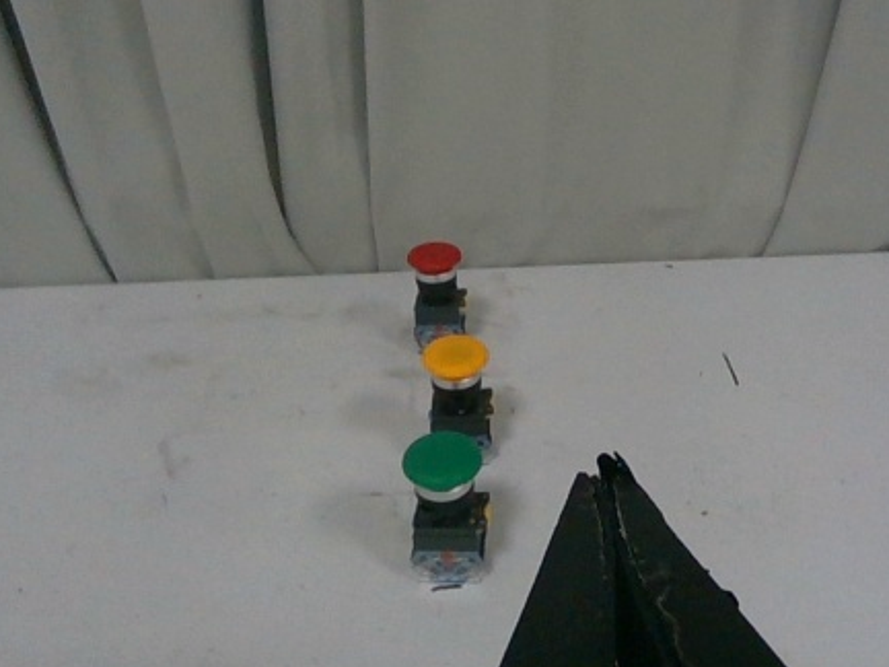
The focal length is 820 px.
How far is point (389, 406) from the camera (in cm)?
54.6
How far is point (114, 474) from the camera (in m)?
0.496
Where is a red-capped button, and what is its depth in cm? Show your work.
Location: (435, 258)
Endpoints: (408, 258), (459, 258)
Size in pixels = 459 - 408 = 51 px
True size ≈ 3.5 cm
Distance = focal length * true size / size in pixels = 820 * 3.5 / 51 = 56.3 cm
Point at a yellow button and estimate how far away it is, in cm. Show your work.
Location: (453, 357)
Endpoints: (425, 364), (486, 351)
Size in pixels = sqrt((486 - 425)^2 + (364 - 351)^2) = 62 px
True size ≈ 3.5 cm
Distance = focal length * true size / size in pixels = 820 * 3.5 / 62 = 46.3 cm
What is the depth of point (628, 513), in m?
0.087
